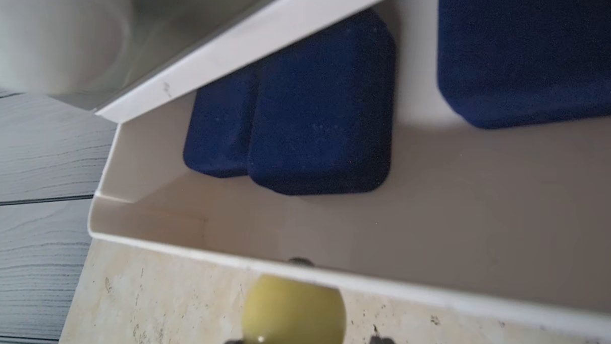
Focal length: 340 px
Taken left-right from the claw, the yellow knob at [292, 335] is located 4 millimetres left.
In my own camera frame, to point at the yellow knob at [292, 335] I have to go up.
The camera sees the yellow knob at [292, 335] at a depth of 81 millimetres.
